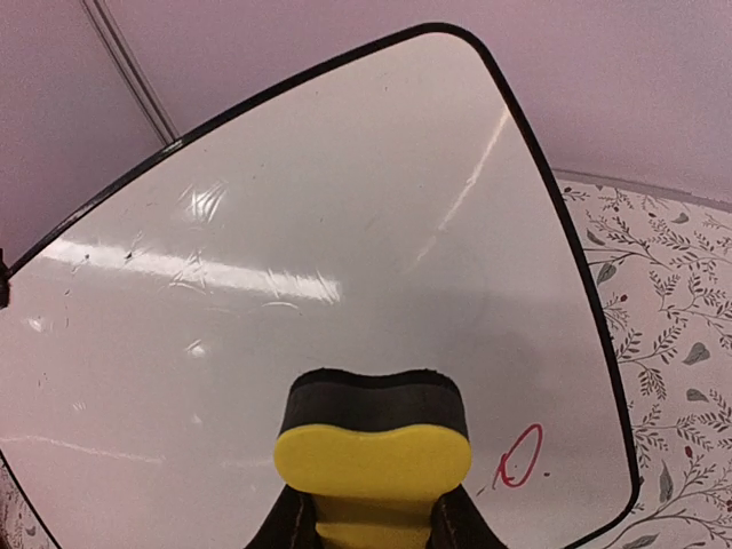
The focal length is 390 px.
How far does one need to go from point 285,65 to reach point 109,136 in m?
0.391

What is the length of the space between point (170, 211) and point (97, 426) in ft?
0.458

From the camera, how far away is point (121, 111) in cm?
60.4

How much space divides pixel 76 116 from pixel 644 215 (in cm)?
86.6

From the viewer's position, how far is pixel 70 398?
0.592 ft

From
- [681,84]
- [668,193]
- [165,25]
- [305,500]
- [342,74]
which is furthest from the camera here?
[165,25]

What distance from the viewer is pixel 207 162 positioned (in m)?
0.165

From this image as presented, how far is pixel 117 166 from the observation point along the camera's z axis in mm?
625

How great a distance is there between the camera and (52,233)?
0.555 feet

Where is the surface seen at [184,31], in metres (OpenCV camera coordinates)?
(-0.285, -0.374, 0.480)

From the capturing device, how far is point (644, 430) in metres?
0.230

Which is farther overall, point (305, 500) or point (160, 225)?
point (160, 225)

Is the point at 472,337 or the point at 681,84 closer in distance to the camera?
the point at 472,337

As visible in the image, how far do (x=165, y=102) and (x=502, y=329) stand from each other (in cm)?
73.9

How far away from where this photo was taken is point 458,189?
0.538ft

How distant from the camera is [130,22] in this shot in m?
0.492

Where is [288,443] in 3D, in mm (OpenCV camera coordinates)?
(-14, 31, 65)
